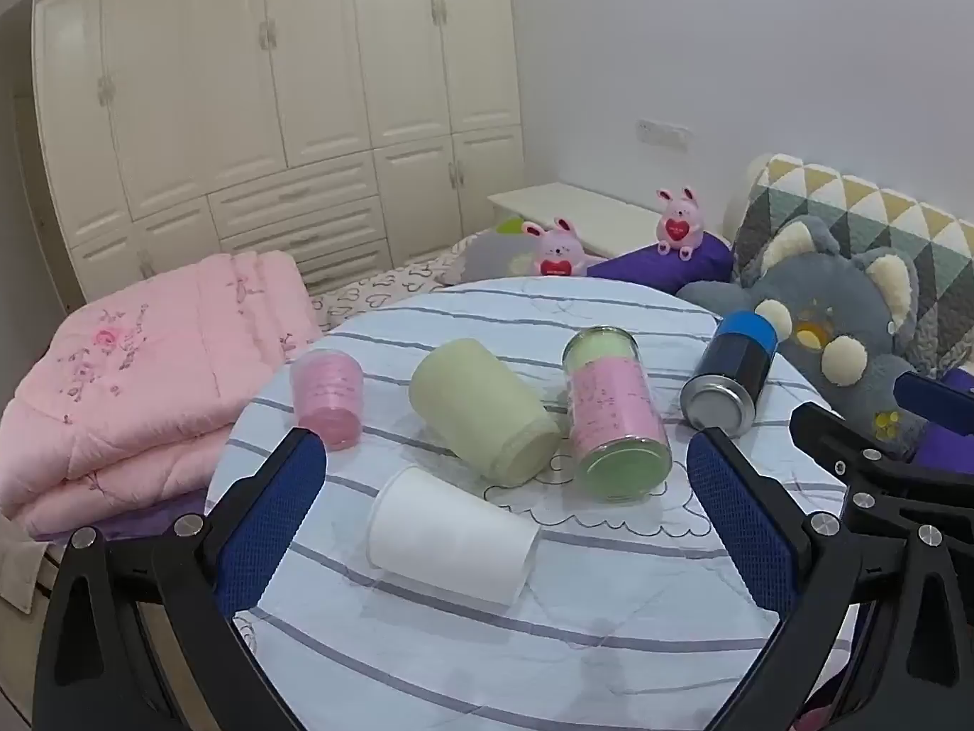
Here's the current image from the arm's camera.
Operator: Where should a robot be, right or left of the pink cup near [325, 377], to push it away from the side edge of the picture it's nearest?
Robot: left
Operator: If you faced the camera, which of your ears, left or right, would be farther from the pink cup near [325, 377]?
Robot: left
